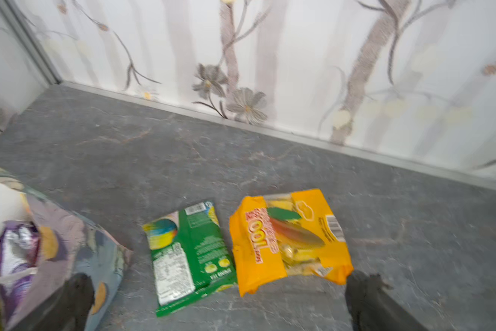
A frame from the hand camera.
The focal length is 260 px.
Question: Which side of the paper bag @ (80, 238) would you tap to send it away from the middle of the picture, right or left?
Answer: Right.

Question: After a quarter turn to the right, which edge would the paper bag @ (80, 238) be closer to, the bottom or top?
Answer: Top.

